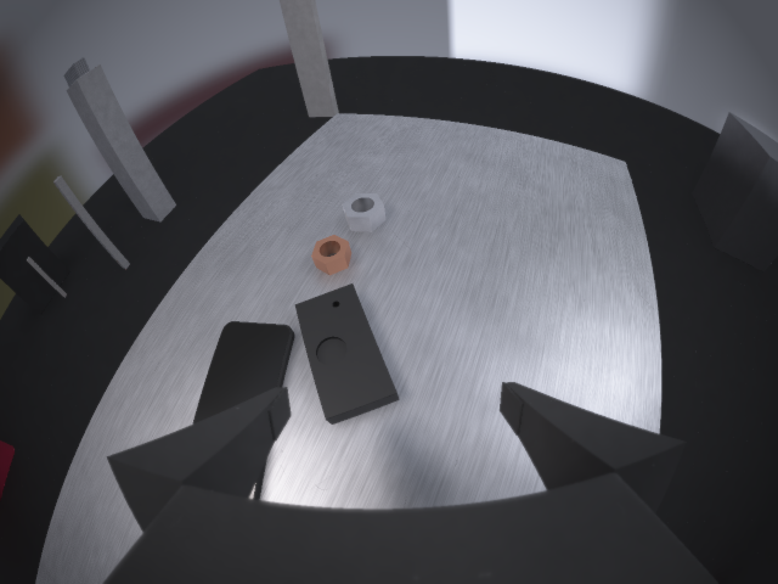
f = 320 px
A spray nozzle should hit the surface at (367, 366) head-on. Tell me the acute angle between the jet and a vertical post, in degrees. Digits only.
0

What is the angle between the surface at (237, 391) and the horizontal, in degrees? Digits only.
0

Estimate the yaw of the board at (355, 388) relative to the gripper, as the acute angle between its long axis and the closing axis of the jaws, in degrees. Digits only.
70

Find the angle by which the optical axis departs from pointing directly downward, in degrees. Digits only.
36

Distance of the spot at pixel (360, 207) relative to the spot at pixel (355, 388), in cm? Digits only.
19.9

